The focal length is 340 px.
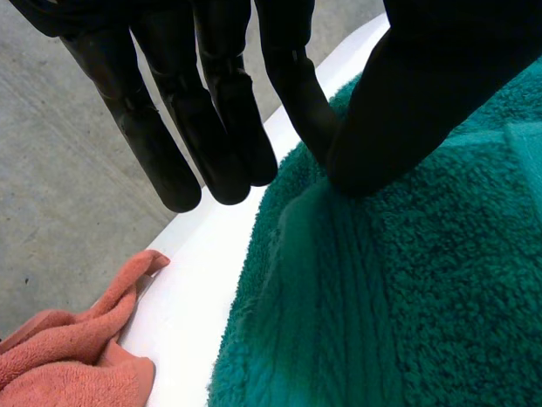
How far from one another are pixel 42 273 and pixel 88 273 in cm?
6.5

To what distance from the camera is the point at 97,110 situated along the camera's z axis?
573 mm

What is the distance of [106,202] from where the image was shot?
0.580m

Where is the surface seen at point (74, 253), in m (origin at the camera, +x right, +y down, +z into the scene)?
(-0.319, 0.082, 0.553)

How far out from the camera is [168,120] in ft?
2.076

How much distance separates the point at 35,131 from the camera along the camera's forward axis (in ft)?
1.731

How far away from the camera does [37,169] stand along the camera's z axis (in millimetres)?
528

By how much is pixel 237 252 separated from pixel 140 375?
4.98 inches

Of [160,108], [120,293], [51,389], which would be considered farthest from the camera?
[160,108]

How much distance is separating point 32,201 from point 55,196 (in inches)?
1.22

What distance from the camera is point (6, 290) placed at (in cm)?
50.7

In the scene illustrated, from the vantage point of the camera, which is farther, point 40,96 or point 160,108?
point 160,108

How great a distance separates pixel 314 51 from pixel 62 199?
622mm

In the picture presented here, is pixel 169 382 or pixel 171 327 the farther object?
pixel 171 327

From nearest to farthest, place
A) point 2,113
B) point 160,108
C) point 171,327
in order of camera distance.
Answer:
1. point 171,327
2. point 2,113
3. point 160,108

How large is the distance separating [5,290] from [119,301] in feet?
0.854

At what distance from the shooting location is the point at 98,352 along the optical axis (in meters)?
0.315

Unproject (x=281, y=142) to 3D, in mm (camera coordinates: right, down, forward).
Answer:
(16, -90, 511)

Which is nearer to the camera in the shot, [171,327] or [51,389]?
[51,389]

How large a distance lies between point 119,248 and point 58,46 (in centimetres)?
34.0

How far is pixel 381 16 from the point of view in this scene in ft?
2.422

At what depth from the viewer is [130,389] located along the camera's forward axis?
237 mm

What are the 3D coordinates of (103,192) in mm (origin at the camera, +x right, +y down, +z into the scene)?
(-283, -18, 577)
